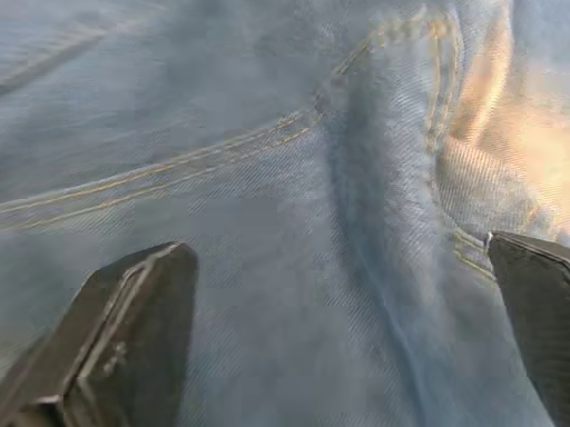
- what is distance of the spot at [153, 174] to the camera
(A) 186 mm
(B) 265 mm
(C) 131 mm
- C
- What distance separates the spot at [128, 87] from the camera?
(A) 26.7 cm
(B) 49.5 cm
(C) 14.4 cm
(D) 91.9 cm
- C
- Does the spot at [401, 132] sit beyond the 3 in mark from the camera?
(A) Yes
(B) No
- A
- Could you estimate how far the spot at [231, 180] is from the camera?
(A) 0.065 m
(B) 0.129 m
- B
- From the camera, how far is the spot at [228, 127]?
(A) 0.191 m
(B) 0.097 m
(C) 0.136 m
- C
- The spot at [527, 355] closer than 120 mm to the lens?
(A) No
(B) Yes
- B
